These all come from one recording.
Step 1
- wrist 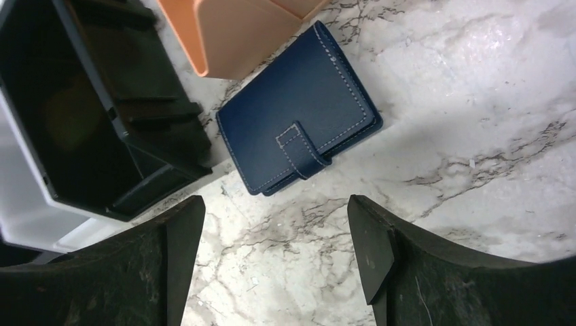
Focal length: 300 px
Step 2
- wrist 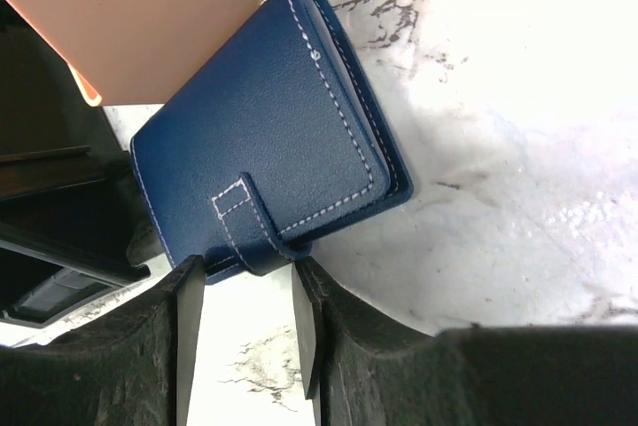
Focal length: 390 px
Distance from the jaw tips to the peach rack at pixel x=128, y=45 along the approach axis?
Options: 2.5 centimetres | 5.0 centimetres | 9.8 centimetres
2.5 centimetres
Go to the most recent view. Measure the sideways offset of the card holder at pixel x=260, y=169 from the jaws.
right: 0.5 centimetres
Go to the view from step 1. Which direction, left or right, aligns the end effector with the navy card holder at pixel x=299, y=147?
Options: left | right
right
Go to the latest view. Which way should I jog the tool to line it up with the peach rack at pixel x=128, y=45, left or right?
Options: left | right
left
